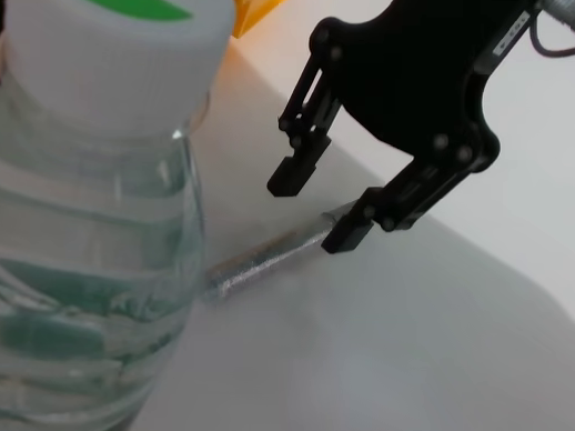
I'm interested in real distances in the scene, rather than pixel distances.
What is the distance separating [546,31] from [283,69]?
0.308 meters

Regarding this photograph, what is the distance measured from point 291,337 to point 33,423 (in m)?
0.163

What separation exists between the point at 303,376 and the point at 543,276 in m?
0.172

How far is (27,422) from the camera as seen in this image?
133 mm

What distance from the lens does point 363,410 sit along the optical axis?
0.279 meters

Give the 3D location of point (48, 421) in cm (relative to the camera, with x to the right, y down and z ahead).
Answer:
(-4.7, 4.1, 13.4)

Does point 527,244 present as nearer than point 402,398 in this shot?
No

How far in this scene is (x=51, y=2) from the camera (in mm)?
85

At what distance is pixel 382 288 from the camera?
1.073ft

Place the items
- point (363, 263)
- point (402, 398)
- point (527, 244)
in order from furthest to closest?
point (527, 244) → point (363, 263) → point (402, 398)

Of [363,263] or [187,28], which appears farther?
[363,263]

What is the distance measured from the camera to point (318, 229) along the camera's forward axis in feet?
1.095

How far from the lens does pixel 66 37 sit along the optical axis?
0.087 meters

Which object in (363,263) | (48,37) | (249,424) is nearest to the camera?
(48,37)

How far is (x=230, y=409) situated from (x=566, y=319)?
201mm

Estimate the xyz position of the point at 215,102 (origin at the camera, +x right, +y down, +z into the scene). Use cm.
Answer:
(-3.9, -6.2, 37.0)

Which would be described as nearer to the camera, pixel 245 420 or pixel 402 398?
pixel 245 420

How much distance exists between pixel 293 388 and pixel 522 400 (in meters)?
0.114

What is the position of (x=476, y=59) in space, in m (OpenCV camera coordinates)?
(0.060, -0.050, 0.218)

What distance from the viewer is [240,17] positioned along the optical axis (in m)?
0.350

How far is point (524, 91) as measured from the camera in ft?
1.699

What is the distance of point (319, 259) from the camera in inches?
12.71

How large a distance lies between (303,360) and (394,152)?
16.5 cm
